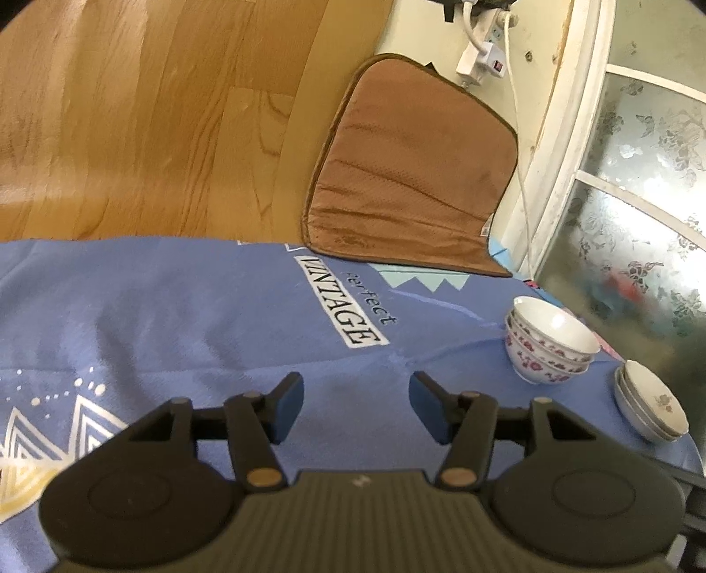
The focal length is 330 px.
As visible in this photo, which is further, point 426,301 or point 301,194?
point 301,194

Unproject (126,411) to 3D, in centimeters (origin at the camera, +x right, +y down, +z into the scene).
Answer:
(-12.2, 5.8, 13.2)

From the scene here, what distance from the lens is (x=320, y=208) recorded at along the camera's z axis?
455 millimetres

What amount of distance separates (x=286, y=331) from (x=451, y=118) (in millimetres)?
427

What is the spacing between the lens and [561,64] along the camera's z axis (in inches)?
18.94

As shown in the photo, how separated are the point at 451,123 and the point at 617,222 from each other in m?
0.383

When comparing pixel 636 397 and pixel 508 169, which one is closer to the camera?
pixel 636 397

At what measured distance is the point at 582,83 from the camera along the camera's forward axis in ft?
1.558

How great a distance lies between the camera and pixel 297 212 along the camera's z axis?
453 mm

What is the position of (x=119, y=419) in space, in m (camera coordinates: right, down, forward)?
(-0.124, 0.060, 0.126)

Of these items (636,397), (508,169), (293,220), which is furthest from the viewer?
(508,169)

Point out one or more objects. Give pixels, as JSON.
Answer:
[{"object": "window glass", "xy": [641, 165]}]

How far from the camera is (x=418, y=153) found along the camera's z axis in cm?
46.7

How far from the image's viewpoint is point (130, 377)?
0.498ft

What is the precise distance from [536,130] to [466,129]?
24.2 centimetres

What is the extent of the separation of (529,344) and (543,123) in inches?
23.41

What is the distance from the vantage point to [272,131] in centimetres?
38.5

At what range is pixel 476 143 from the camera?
0.497 metres
